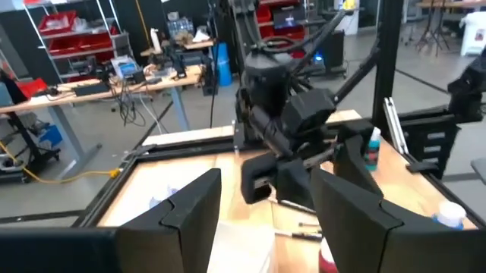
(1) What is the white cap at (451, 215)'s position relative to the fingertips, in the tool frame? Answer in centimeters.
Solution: right 25.9, down 14.8 and forward 16.9
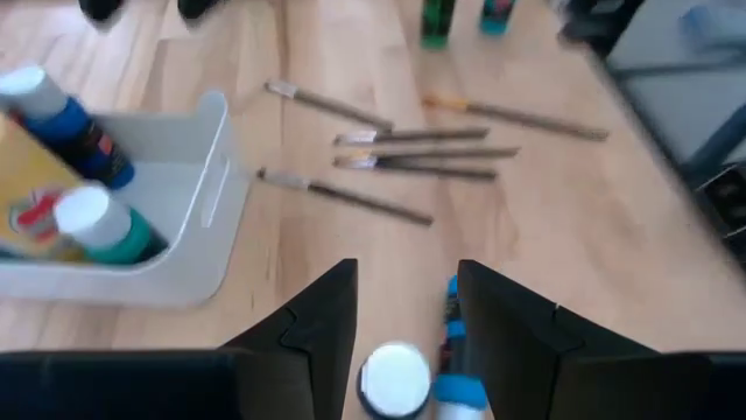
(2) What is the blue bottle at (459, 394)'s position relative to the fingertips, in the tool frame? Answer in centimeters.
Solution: right 3.5, down 10.8 and forward 6.3
